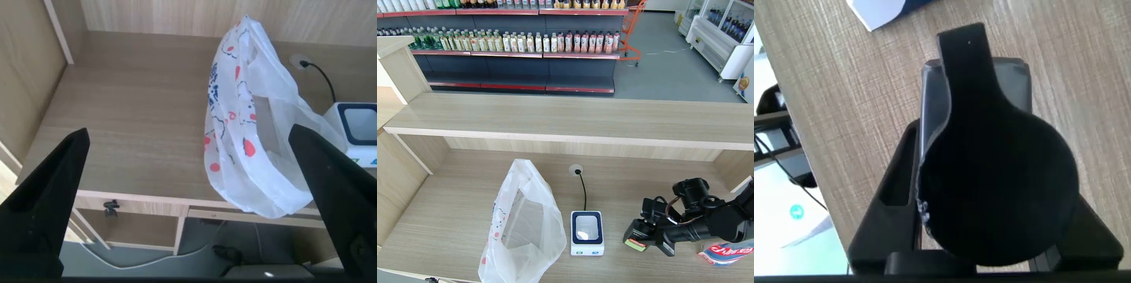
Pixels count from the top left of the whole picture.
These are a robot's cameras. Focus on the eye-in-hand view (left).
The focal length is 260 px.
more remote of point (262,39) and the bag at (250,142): Point (262,39)
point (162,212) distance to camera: 53.1 centimetres
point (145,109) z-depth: 53.8 centimetres
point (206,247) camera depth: 104.2 centimetres
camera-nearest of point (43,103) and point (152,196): Point (152,196)
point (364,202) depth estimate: 8.5 centimetres
